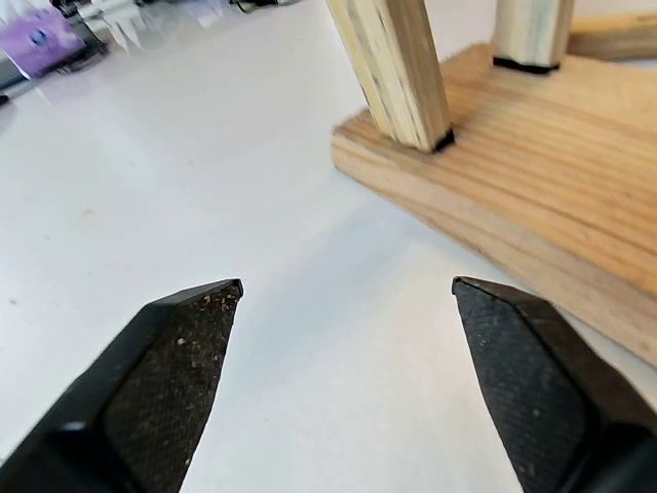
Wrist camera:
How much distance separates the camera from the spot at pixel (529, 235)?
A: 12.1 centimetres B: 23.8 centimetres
A
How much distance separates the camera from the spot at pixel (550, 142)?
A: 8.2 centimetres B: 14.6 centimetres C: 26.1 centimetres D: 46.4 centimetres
B
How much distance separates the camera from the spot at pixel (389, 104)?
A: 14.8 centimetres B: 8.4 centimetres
A
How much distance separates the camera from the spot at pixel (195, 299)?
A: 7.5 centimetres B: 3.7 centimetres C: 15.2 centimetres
A
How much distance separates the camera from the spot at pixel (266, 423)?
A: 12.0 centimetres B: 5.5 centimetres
A
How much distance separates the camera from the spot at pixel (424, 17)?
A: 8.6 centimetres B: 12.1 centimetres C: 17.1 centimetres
B
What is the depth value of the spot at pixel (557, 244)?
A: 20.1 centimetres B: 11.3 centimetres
B
